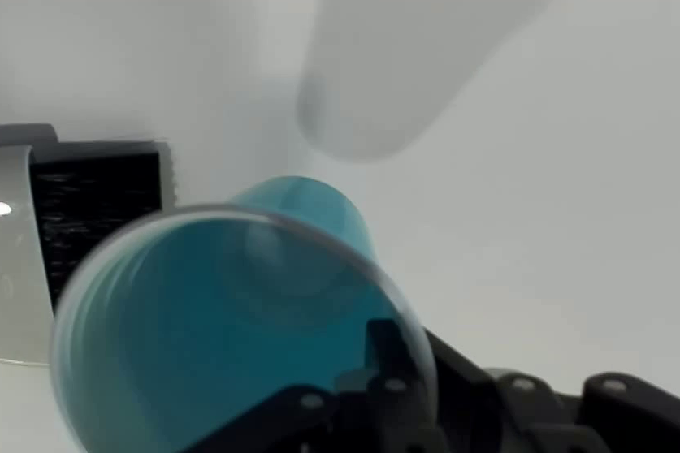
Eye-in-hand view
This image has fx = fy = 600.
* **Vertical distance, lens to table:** 30.1 centimetres
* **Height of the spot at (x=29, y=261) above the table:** 2.8 centimetres
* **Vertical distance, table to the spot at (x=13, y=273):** 2.8 centimetres
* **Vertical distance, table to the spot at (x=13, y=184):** 2.4 centimetres
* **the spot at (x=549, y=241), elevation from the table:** 0.0 centimetres
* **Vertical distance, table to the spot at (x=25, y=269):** 2.8 centimetres
